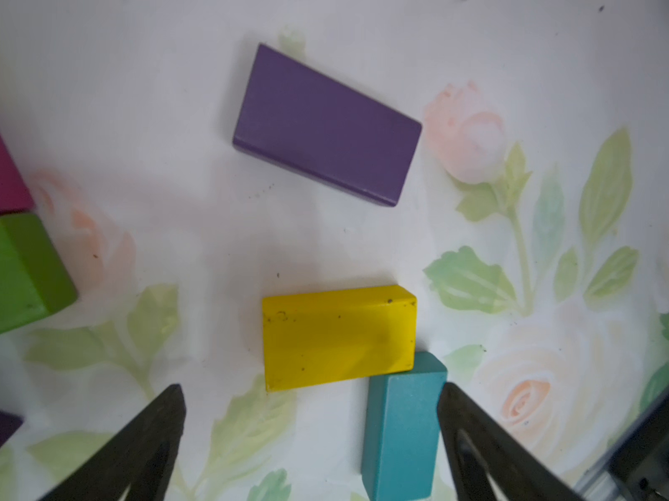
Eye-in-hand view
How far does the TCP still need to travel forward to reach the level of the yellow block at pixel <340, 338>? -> Still 0.019 m.
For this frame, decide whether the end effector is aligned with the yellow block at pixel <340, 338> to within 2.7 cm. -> yes
